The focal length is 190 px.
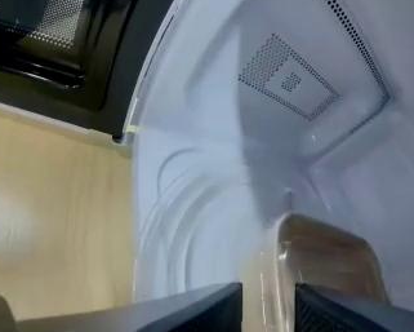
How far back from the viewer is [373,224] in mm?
210

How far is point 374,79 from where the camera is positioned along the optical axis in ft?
0.541

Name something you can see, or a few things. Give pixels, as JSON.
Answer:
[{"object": "clear container", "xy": [328, 249]}]

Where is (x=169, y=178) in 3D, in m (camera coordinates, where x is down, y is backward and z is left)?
(0.010, -0.168, 0.031)

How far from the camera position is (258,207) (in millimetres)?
195

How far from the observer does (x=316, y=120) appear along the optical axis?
0.782ft

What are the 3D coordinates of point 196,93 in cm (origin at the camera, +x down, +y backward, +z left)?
(-6.4, -17.6, 1.1)

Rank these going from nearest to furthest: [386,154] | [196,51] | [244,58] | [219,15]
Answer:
1. [219,15]
2. [196,51]
3. [244,58]
4. [386,154]

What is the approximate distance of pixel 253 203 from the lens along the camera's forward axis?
0.194 meters

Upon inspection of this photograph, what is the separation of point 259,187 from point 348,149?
168 mm

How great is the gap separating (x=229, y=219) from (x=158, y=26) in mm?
158

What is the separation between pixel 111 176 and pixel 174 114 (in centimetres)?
8.3

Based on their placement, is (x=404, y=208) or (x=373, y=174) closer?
(x=404, y=208)

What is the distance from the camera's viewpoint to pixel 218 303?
2.82 inches

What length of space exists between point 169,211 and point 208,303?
0.281ft

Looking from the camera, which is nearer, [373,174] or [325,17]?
[325,17]

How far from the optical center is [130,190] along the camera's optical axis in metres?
0.192

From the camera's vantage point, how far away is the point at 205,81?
172 millimetres
